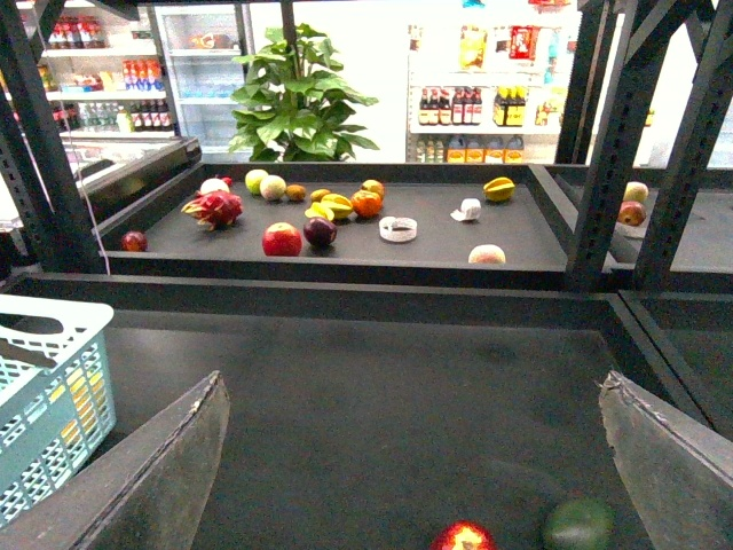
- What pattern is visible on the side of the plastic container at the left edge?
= A grid of small holes
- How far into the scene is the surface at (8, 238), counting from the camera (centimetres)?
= 92.7
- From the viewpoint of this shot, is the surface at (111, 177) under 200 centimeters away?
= Yes
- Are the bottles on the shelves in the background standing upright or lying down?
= Standing upright
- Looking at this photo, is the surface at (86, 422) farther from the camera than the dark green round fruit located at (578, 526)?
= Yes
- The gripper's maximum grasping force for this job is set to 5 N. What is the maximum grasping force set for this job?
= The maximum grasping force is set to 5 N.
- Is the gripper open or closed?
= Wide open
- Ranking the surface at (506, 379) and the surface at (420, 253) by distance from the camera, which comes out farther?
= surface at (420, 253)
